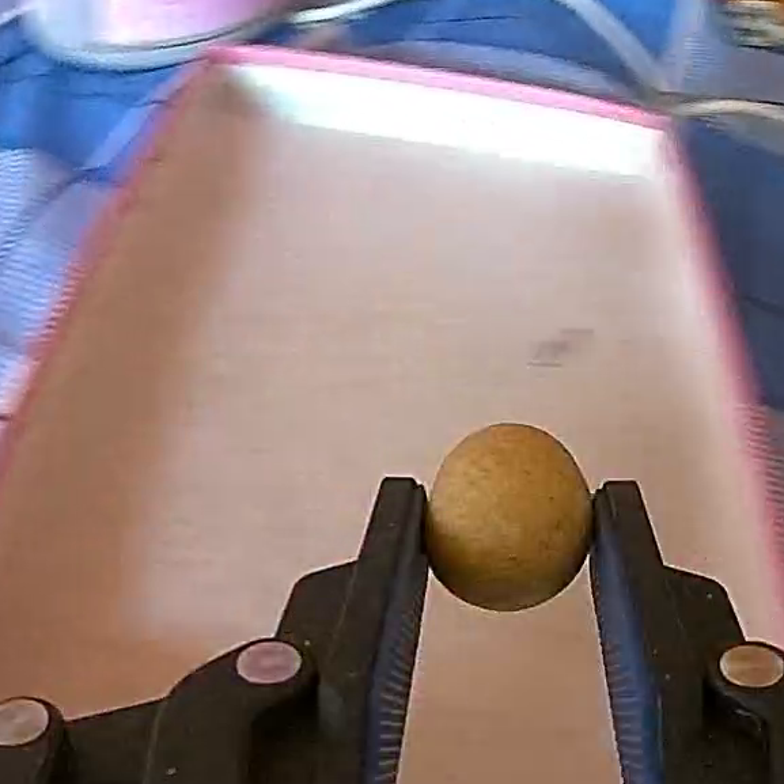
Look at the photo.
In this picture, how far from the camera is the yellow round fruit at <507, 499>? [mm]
108
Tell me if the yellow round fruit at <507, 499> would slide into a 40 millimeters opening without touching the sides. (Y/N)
Y
